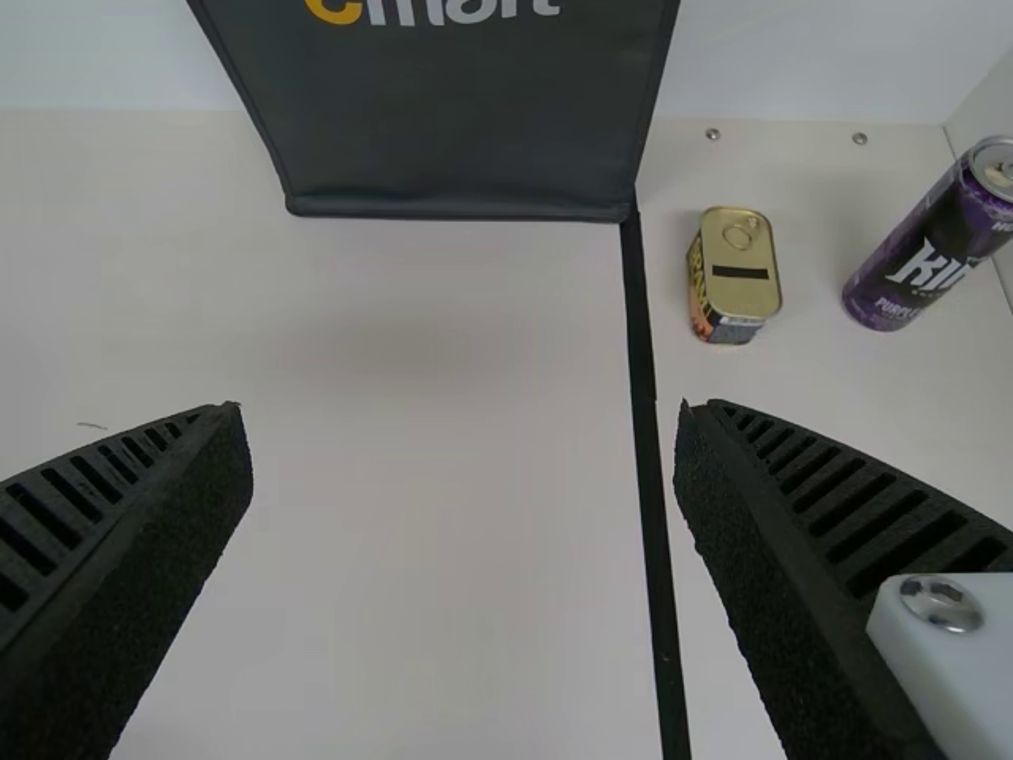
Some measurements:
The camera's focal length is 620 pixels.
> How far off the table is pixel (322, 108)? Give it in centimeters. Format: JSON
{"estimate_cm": 11.2}
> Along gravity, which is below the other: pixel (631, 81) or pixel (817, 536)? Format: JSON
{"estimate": "pixel (631, 81)"}
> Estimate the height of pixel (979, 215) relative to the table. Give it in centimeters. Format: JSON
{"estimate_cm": 13.9}
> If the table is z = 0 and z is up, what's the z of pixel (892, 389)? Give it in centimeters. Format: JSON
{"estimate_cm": 0.0}
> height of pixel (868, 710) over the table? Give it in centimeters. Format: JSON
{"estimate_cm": 37.2}
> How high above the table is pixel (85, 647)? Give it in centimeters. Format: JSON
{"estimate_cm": 36.2}
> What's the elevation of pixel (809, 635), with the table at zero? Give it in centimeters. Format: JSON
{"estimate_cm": 36.3}
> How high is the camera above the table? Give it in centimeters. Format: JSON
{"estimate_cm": 43.6}
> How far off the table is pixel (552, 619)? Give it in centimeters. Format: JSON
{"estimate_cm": 0.0}
